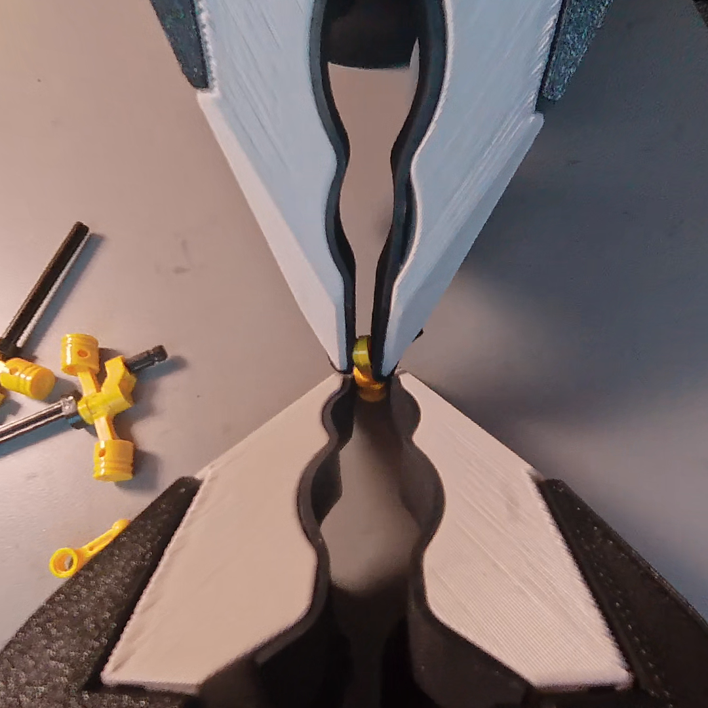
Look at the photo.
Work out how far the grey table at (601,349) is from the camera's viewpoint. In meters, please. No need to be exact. Approx. 0.15 m.
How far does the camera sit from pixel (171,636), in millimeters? Approx. 65 mm.
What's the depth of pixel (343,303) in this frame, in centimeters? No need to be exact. Approx. 12 cm.
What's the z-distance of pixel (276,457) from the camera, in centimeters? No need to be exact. Approx. 10 cm.
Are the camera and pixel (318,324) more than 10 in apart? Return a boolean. False
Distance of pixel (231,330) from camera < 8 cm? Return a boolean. False
